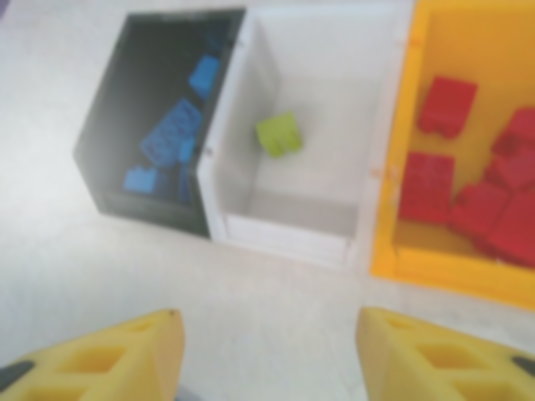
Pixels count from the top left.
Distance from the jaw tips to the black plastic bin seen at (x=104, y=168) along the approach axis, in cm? 20.5 cm
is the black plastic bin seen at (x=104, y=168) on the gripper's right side no
